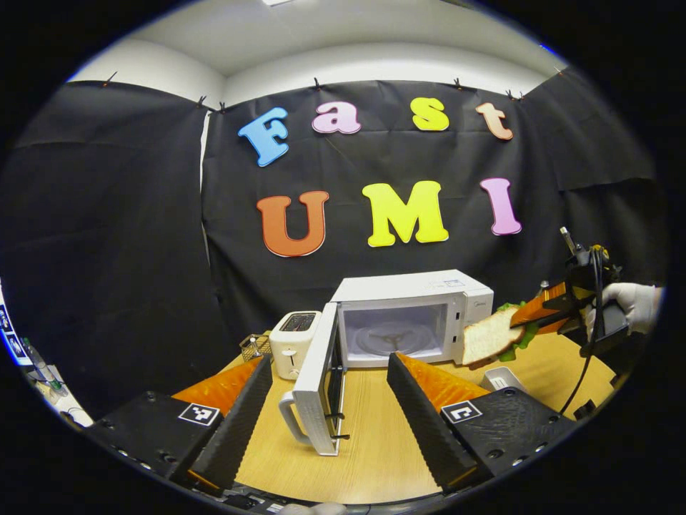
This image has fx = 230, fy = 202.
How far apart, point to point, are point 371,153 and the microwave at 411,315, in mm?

~770mm

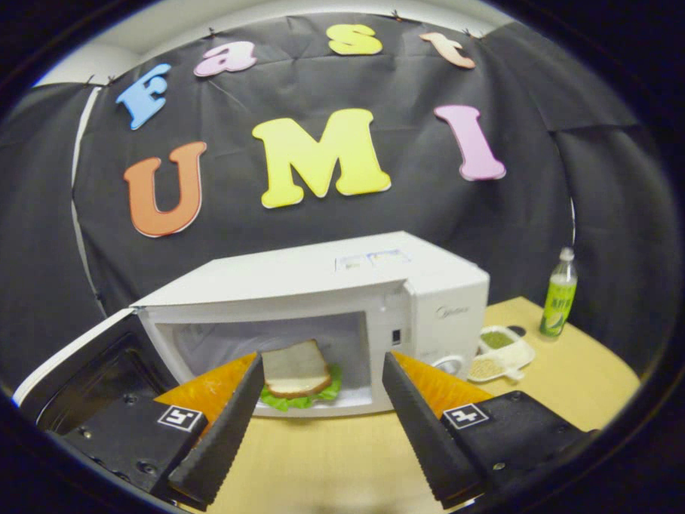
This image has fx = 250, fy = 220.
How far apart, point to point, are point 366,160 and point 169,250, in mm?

~640mm

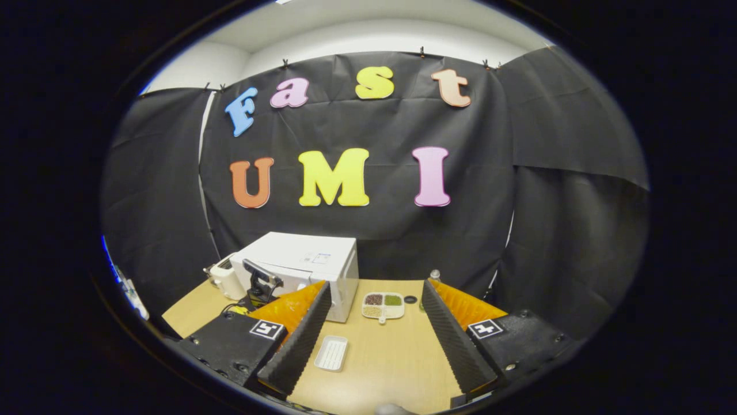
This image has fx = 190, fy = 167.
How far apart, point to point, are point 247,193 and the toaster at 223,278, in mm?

~560mm

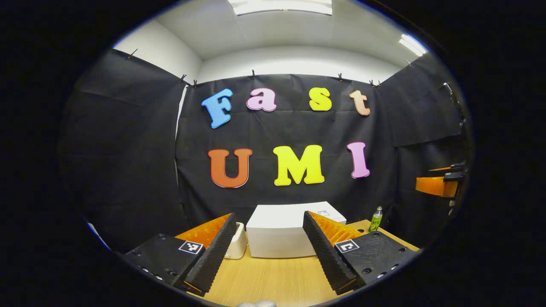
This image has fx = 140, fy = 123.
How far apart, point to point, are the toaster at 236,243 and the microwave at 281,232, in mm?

~204mm

